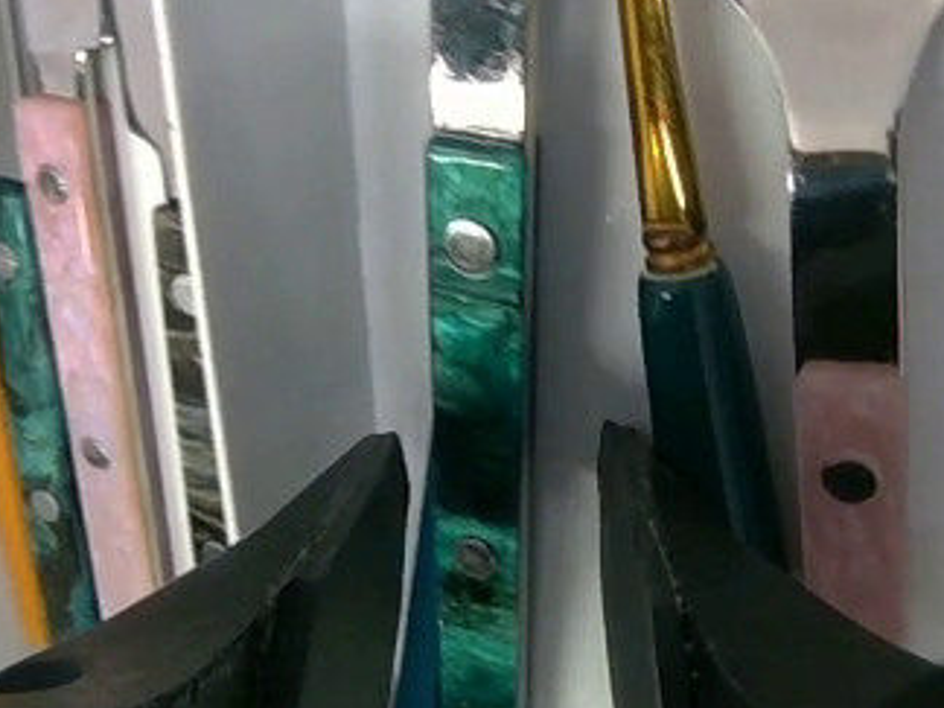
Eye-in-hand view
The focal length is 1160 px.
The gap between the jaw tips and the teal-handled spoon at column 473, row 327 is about 1.9 centimeters.
